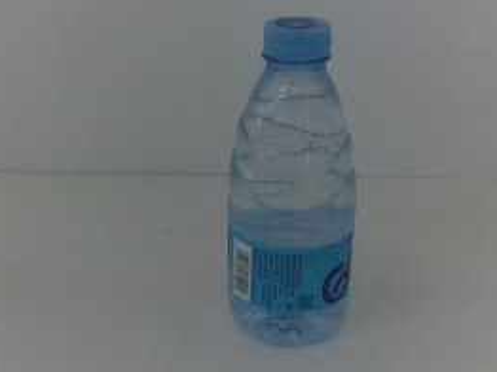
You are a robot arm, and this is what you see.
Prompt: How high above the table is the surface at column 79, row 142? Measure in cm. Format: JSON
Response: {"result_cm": 1.9}

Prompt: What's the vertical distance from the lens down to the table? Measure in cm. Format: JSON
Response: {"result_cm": 25.8}

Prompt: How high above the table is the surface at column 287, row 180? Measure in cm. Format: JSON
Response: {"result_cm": 9.4}

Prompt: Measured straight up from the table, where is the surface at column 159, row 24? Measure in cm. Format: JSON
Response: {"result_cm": 11.2}

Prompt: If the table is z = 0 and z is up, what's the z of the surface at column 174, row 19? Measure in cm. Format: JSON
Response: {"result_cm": 11.6}

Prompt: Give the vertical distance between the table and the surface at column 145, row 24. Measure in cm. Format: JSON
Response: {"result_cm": 11.1}

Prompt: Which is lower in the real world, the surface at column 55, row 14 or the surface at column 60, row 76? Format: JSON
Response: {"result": "surface at column 60, row 76"}

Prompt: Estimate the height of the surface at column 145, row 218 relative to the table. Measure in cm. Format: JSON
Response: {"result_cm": 0.0}

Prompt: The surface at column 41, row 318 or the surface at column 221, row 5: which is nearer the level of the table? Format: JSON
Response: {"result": "surface at column 41, row 318"}

